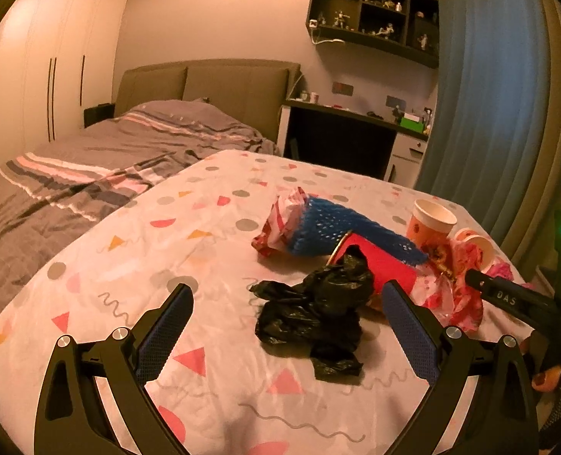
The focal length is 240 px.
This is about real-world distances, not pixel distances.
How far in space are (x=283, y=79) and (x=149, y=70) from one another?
1.46 metres

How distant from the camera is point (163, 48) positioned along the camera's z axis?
5.319 ft

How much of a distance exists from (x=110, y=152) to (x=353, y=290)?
1.32m

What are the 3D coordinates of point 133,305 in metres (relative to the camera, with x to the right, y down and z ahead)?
(-0.143, 0.076, 0.184)

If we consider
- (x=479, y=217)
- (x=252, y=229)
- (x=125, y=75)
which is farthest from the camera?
(x=125, y=75)

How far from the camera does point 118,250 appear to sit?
0.798ft

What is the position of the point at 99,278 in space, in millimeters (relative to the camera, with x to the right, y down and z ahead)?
(-203, 58, 198)

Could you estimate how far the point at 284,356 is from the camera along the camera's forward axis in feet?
0.56

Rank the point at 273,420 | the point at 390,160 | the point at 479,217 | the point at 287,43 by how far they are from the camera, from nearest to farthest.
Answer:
the point at 273,420
the point at 479,217
the point at 390,160
the point at 287,43

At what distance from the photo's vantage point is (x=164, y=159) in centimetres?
82.6

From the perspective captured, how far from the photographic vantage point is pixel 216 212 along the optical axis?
356mm

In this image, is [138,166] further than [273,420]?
Yes

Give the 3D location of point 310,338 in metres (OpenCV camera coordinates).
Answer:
(0.023, 0.086, 0.166)

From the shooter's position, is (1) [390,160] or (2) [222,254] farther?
(1) [390,160]

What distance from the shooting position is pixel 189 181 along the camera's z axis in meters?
0.44

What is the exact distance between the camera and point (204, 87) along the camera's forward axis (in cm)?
159.0

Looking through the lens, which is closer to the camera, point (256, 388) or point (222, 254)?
point (256, 388)

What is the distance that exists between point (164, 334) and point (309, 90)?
79.99 inches

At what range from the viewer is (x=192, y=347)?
6.49 inches

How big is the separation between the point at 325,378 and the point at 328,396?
0.056 ft

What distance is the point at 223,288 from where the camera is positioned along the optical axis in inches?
8.94

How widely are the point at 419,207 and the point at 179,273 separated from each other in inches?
13.10

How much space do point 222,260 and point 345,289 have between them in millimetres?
159
